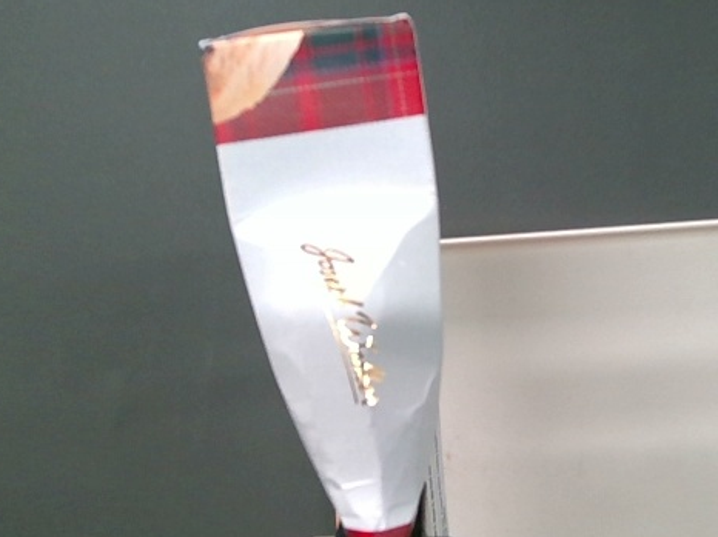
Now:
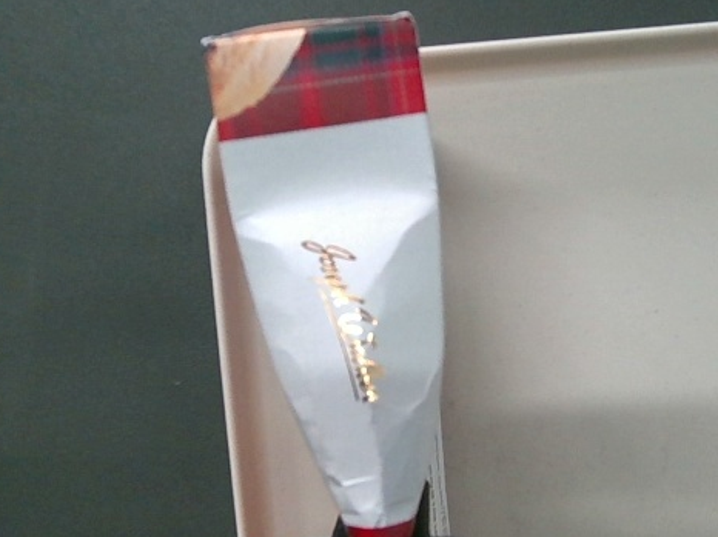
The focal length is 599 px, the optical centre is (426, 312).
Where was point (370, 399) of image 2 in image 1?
moved
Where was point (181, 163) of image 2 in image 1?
hidden
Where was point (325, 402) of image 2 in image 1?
moved
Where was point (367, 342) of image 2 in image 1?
moved
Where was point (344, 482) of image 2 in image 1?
moved
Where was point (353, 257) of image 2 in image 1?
moved
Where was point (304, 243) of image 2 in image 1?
moved
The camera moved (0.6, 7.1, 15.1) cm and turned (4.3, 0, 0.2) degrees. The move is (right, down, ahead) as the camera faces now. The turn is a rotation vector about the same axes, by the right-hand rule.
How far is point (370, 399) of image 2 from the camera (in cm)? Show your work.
Same point in image 1: it moved, so can't triangulate
Depth ≈ 10.7 cm
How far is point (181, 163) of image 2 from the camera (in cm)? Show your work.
Same point in image 1: hidden, so can't triangulate
Depth ≈ 20.1 cm
